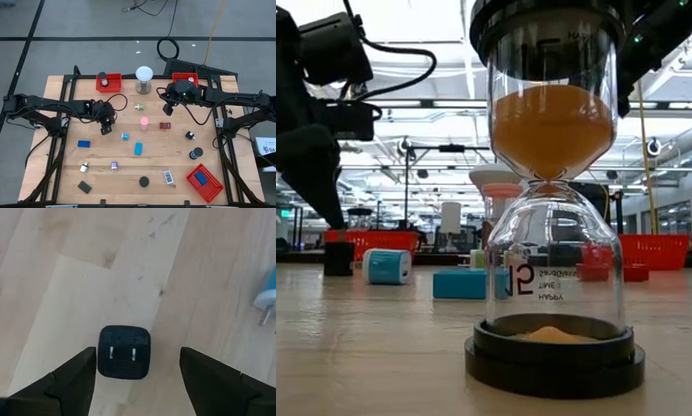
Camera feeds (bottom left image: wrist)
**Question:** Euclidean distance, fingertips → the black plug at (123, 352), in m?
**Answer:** approximately 0.012 meters

